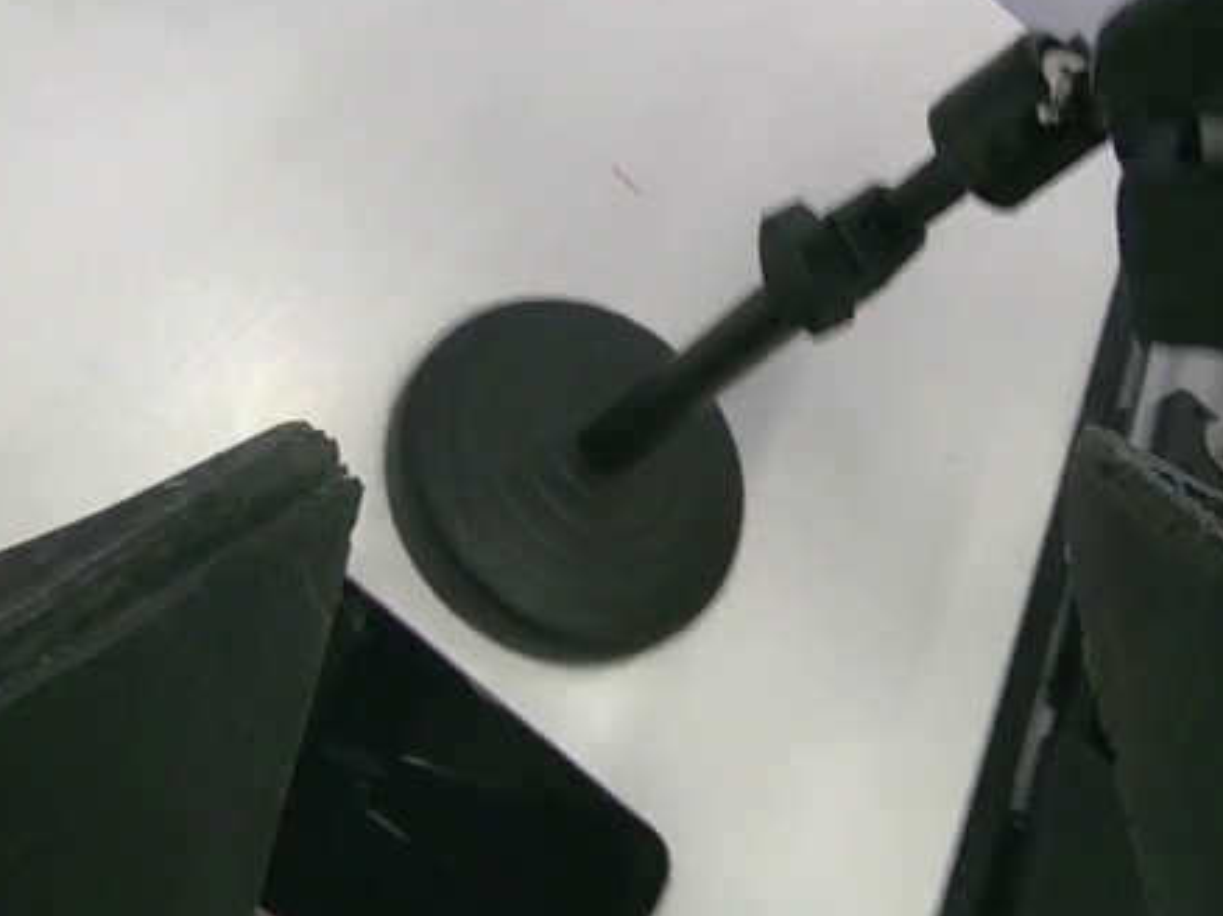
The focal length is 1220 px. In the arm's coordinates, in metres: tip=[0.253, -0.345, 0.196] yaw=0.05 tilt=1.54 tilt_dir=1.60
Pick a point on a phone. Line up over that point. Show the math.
Phone: at (464, 855)
Where the gripper would land: (261, 795)
Gap right in the picture ≈ 0.049 m
Gap up in the picture ≈ -0.007 m
Picture right, in the arm's axes = (cos(yaw), sin(yaw)) = (cos(0.05), sin(0.05)) = (0.999, 0.050)
Picture up, in the arm's axes = (-sin(yaw), cos(yaw)) = (-0.050, 0.999)
Move = gap right × picture right + gap up × picture up = 0.049 × (0.999, 0.050) + (-0.007) × (-0.050, 0.999) = (0.049, -0.005) m
Goal = tip + move = (0.253, -0.345) + (0.049, -0.005) = (0.302, -0.350) m
Length of the move = √(0.049² + (-0.005)²) = 0.049 m
Lined up before moving (within 0.02 m)? 0.049 ≥ 0.02, so no
